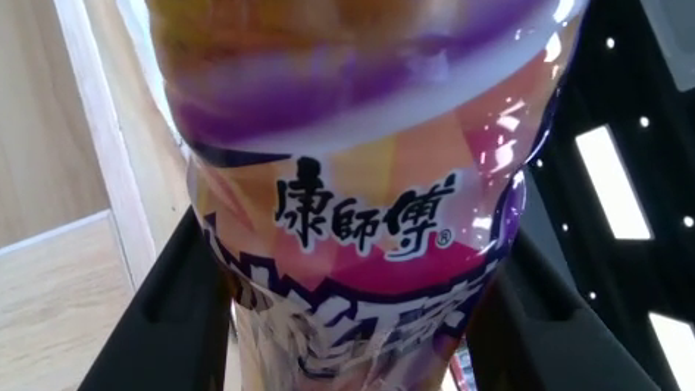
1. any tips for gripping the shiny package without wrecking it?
Use a gentle, even grip, since the glossy wrapping could slip or crumple if squeezed hard.
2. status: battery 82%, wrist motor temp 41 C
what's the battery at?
The battery is at 82%.
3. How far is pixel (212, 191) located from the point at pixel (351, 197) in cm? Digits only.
2.4
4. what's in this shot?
A shiny, colourful package with Chinese lettering fills the middle of the view between dark gripper fingers, with pale wood-look surfaces on the left and a black area with bright lights on the right.
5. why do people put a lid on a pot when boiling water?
The lid traps heat and steam, so the water boils faster and uses less energy.
